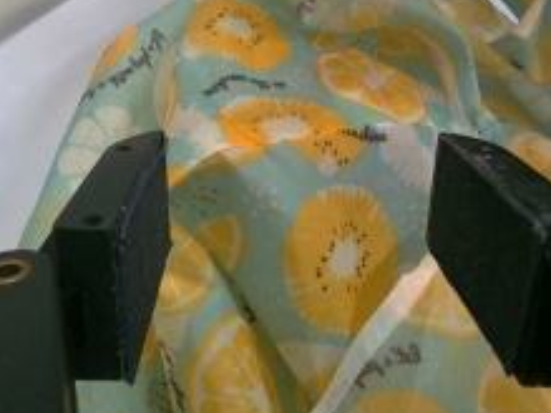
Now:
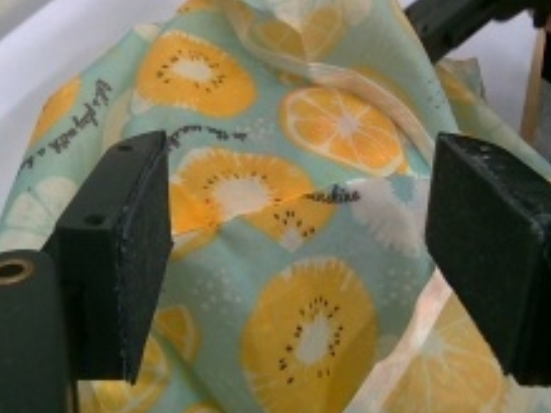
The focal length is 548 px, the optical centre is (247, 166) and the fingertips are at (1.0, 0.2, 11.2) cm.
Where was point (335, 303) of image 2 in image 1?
[363, 230]
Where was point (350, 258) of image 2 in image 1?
[377, 192]
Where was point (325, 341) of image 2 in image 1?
[354, 262]
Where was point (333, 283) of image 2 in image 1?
[362, 212]
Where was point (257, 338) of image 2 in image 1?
[298, 246]
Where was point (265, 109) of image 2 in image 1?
[301, 63]
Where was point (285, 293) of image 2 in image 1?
[321, 211]
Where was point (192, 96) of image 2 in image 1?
[236, 50]
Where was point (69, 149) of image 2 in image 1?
[125, 85]
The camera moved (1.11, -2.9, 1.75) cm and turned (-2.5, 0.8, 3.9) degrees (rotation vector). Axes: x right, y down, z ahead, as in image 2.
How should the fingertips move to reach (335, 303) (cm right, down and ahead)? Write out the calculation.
Same point in image 1: (363, 230)
Lens distortion: small
Corrected for the turn = (363, 230) rotated by (2.5, -0.8, -3.9) degrees = (358, 198)
Disparity in y = 198 - 303 = -105 px
Pixels from centre = 198 - 166 = 32 px
Depth = (focal length * move down - pixels from centre * move ahead) / disparity = (548 * (-2.9) - 32 * 1.75) / (-105) = (-1589.2 - 56) / (-105) = -1645.2 / (-105) = 15.7 cm
Right of the camera = (x - centre x) * depth / focal length = (335 - 247) * 15.7 / 548 = 2.5 cm
Down from the camera = (y - centre y) * depth / focal length = (303 - 166) * 15.7 / 548 = 3.9 cm
From the fingertips = (right, down, depth) - fingertips = (2.5, 3.9, 15.7) - (1.0, 0.2, 11.2) = (1.5, 3.7, 4.5) cm
Would the fingertips close on that exact spot? no
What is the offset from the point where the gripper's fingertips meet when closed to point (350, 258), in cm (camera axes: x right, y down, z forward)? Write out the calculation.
Same point in image 1: (377, 192)
Lens distortion: small
Corrected for the turn = (377, 192) rotated by (2.5, -0.8, -3.9) degrees = (370, 159)
Disparity in y = 159 - 258 = -99 px
Pixels from centre = 159 - 166 = -7 px
Depth = (focal length * move down - pixels from centre * move ahead) / disparity = (548 * (-2.9) - (-7) * 1.75) / (-99) = (-1589.2 - (-12.25)) / (-99) = -1576.95 / (-99) = 15.9 cm
Right of the camera = (x - centre x) * depth / focal length = (350 - 247) * 15.9 / 548 = 3.0 cm
Down from the camera = (y - centre y) * depth / focal length = (258 - 166) * 15.9 / 548 = 2.7 cm
From the fingertips = (right, down, depth) - fingertips = (3.0, 2.7, 15.9) - (1.0, 0.2, 11.2) = (2.0, 2.5, 4.7) cm
Would the fingertips close on that exact spot? no
